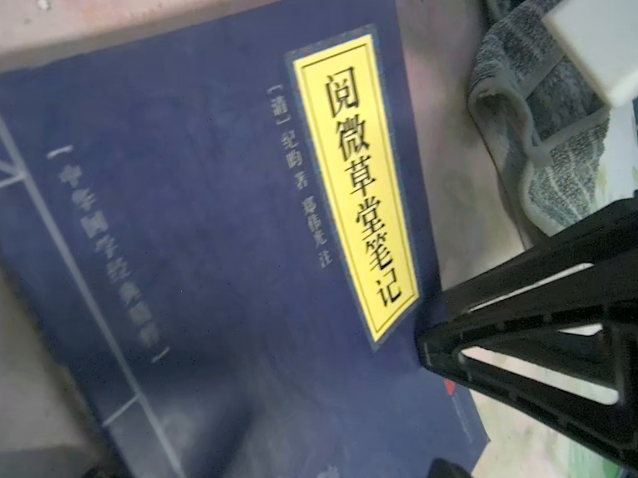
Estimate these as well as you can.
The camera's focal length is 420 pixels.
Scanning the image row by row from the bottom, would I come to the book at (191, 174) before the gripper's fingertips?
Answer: no
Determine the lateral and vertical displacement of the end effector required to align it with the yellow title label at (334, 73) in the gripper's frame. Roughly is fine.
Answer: 2 cm right / 7 cm up
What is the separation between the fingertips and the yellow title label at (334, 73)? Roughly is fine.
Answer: 11 cm
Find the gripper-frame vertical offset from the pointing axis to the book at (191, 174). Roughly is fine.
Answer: 5 cm up
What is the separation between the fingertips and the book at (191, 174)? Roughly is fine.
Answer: 7 cm
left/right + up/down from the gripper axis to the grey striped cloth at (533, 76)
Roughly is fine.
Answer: 13 cm right / 6 cm up
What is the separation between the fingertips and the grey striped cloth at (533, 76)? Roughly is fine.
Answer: 22 cm
